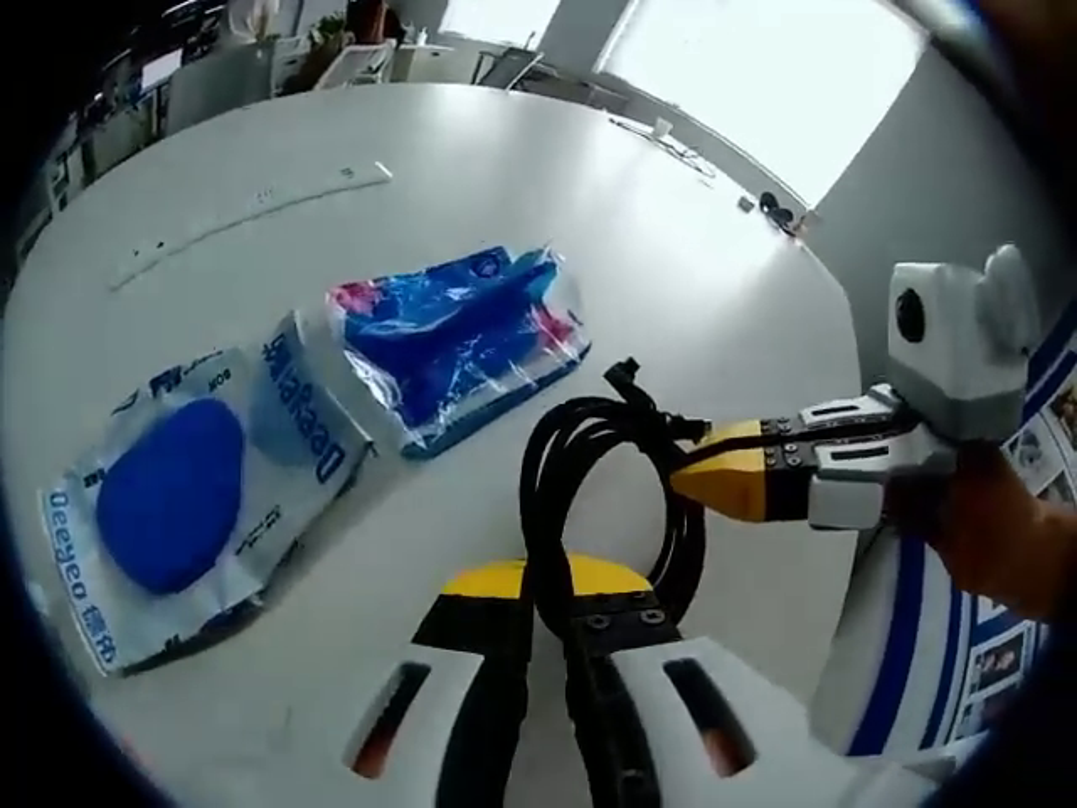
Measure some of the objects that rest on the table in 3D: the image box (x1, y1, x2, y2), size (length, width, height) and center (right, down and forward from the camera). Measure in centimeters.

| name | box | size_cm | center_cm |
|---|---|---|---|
| blue plastic packet | [326, 247, 589, 458] | [14.7, 10.9, 3.7] | [-3.6, -5.1, 18.5] |

